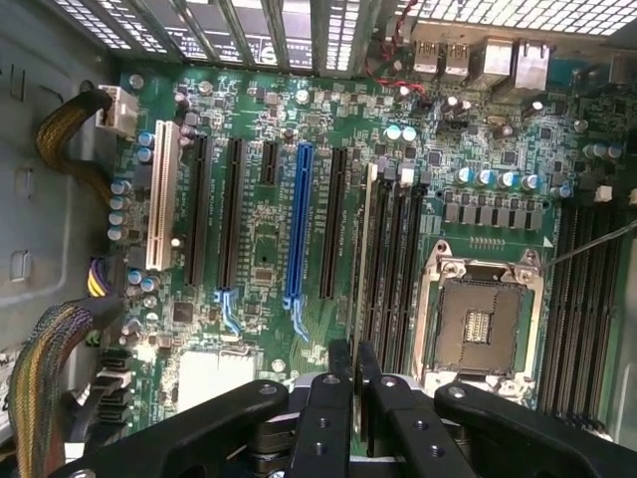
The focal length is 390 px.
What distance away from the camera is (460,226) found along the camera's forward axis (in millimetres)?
238

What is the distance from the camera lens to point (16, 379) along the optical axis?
155mm

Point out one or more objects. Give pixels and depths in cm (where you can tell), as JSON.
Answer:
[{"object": "ram", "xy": [365, 250]}, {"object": "open CPU socket", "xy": [480, 323], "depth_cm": 24.1}]

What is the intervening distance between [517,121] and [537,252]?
81 mm

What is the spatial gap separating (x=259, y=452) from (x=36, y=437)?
125 millimetres

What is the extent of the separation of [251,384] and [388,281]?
14.5 cm

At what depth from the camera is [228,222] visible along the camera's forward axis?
226 mm

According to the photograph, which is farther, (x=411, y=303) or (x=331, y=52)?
(x=411, y=303)

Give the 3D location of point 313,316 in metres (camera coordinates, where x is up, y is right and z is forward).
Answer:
(-0.044, -0.003, 0.240)

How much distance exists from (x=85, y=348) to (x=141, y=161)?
0.378ft

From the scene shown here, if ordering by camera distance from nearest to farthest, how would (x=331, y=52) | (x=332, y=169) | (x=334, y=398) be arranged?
(x=334, y=398), (x=331, y=52), (x=332, y=169)

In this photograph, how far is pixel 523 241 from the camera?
0.239 meters

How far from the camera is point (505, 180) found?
23.0cm

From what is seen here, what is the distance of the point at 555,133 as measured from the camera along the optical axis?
236 millimetres

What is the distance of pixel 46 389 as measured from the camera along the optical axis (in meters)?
0.159

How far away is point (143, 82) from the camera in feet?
0.754

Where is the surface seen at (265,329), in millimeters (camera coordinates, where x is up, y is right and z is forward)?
(-52, -32, 240)

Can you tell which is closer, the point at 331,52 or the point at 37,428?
the point at 37,428
